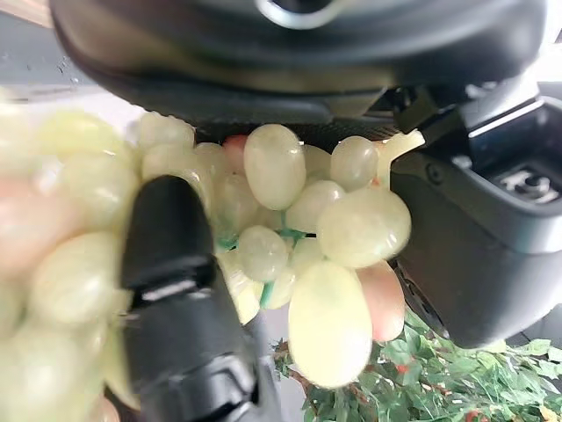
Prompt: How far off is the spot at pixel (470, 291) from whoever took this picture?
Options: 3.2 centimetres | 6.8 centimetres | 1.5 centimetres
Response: 6.8 centimetres

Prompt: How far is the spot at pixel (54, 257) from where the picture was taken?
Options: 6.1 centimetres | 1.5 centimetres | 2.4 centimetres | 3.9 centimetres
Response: 6.1 centimetres

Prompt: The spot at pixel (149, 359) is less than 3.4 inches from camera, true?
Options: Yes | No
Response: Yes

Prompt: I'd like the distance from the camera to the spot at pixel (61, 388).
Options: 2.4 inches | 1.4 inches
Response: 2.4 inches

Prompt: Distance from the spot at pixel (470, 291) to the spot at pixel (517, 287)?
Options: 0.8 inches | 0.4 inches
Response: 0.4 inches

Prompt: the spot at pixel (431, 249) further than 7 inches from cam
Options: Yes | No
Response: No

